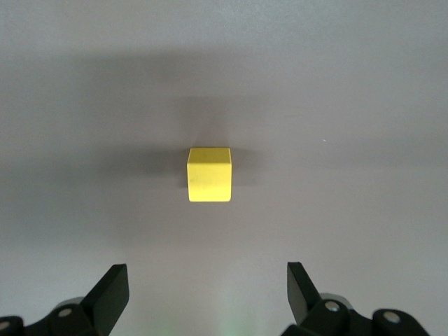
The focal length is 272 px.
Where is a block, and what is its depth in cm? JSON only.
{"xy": [209, 174], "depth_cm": 29.7}
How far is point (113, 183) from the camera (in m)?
0.354
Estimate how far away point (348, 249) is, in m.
0.409
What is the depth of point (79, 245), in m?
0.400
